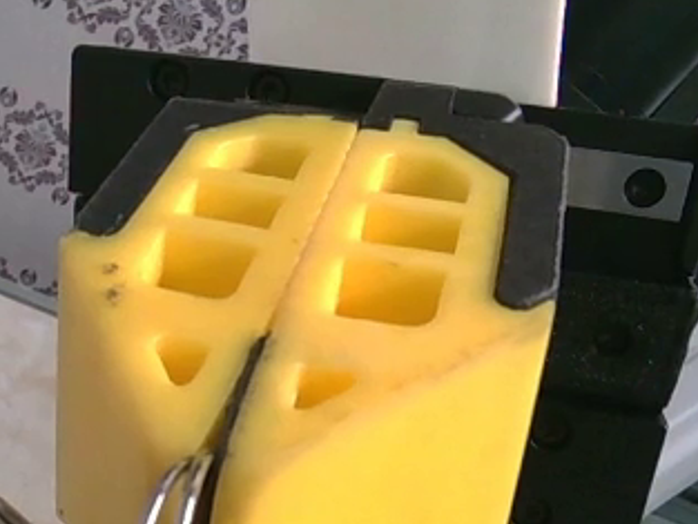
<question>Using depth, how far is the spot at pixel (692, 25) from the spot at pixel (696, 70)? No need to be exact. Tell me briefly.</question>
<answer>About 2 cm, straight-line.</answer>
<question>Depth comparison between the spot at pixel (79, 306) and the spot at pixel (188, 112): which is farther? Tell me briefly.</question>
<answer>The spot at pixel (188, 112).</answer>
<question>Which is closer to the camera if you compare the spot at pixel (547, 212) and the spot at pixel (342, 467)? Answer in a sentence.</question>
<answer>The nearer one is the spot at pixel (342, 467).</answer>
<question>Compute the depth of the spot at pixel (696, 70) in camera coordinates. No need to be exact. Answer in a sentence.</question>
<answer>I'd estimate 22 cm.</answer>
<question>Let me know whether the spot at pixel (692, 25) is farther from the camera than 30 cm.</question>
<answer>No</answer>
